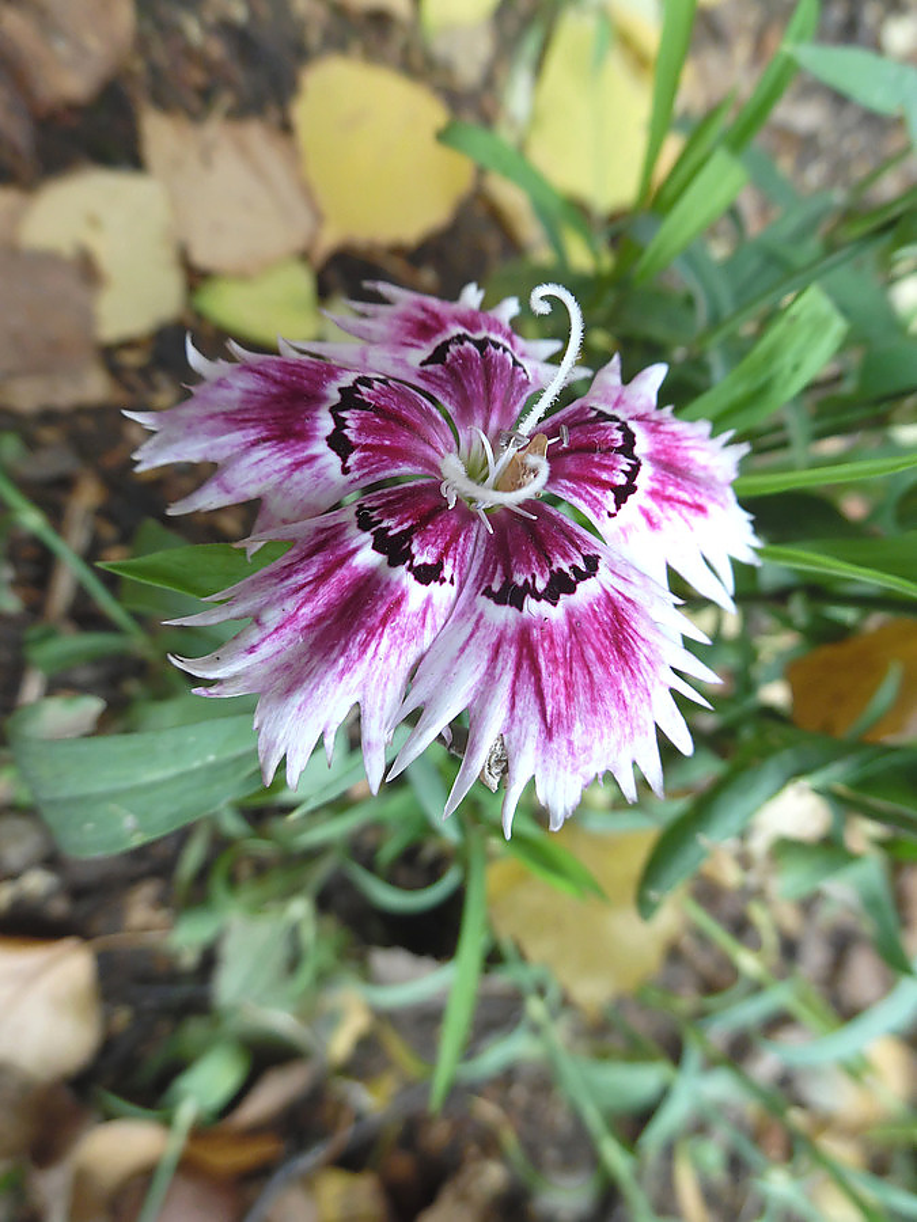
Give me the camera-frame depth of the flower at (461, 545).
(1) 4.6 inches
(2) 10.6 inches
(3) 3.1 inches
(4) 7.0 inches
3
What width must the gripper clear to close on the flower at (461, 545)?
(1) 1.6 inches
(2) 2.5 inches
1
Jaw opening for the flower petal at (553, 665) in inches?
0.7 inches.
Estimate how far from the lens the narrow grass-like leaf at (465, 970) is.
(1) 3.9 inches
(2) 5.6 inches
1
